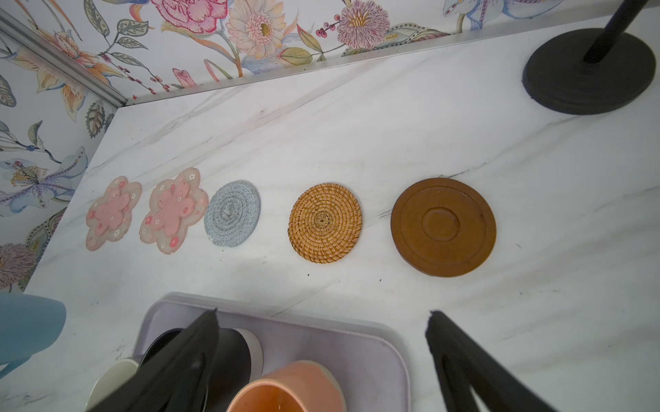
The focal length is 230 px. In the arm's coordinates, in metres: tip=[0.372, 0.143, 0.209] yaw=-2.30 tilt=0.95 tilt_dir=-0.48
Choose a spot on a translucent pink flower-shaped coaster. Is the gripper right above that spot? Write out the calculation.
Translucent pink flower-shaped coaster: pixel (177, 201)
Spot straight below the gripper: (378, 320)
Gap right in the image ≈ -0.353 m
Gap up in the image ≈ 0.183 m
Image right, in the arm's axes = (cos(yaw), sin(yaw)) = (cos(-2.30), sin(-2.30)) = (-0.666, -0.746)
Image up, in the arm's axes = (-sin(yaw), cos(yaw)) = (0.746, -0.666)
Move = gap right * image right + gap up * image up = -0.353 * (-0.666, -0.746) + 0.183 * (0.746, -0.666) = (0.372, 0.141) m
Target = tip + move = (0.372, 0.143) + (0.372, 0.141) = (0.744, 0.284) m
Length of the move = sqrt(0.372^2 + 0.141^2) = 0.398 m
Lined up (within 0.02 m)? 0.398 >= 0.02, so no
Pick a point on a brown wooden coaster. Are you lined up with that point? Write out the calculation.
Brown wooden coaster: pixel (443, 219)
Spot straight below the gripper: (378, 320)
Gap right in the image ≈ 0.086 m
Gap up in the image ≈ 0.101 m
Image right, in the arm's axes = (cos(yaw), sin(yaw)) = (cos(-2.30), sin(-2.30)) = (-0.666, -0.746)
Image up, in the arm's axes = (-sin(yaw), cos(yaw)) = (0.746, -0.666)
Move = gap right * image right + gap up * image up = 0.086 * (-0.666, -0.746) + 0.101 * (0.746, -0.666) = (0.018, -0.131) m
Target = tip + move = (0.372, 0.143) + (0.018, -0.131) = (0.390, 0.012) m
Length of the move = sqrt(0.018^2 + (-0.131)^2) = 0.132 m
Lined up (within 0.02 m)? 0.132 >= 0.02, so no
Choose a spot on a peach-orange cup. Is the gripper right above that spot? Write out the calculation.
Peach-orange cup: pixel (301, 388)
Spot straight below the gripper: (378, 320)
Gap right in the image ≈ -0.055 m
Gap up in the image ≈ -0.045 m
Image right, in the arm's axes = (cos(yaw), sin(yaw)) = (cos(-2.30), sin(-2.30)) = (-0.666, -0.746)
Image up, in the arm's axes = (-sin(yaw), cos(yaw)) = (0.746, -0.666)
Move = gap right * image right + gap up * image up = -0.055 * (-0.666, -0.746) + (-0.045) * (0.746, -0.666) = (0.003, 0.071) m
Target = tip + move = (0.372, 0.143) + (0.003, 0.071) = (0.375, 0.214) m
Length of the move = sqrt(0.003^2 + 0.071^2) = 0.071 m
Lined up (within 0.02 m)? 0.071 >= 0.02, so no
